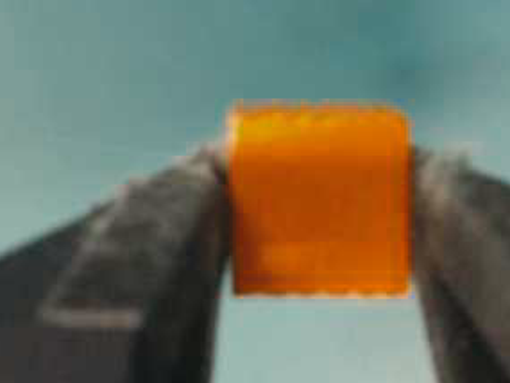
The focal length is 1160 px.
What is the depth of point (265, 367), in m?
0.219
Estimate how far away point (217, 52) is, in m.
0.210
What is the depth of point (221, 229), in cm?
14.3
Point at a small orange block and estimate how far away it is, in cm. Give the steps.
Location: (317, 174)
Endpoints: (318, 106), (318, 292)
Apparent size = 292 - 106 = 186 px
Actual size ≈ 2.2 cm
Distance from the camera = focal length × actual size / apparent size = 1160 × 2.2 / 186 = 13.7 cm
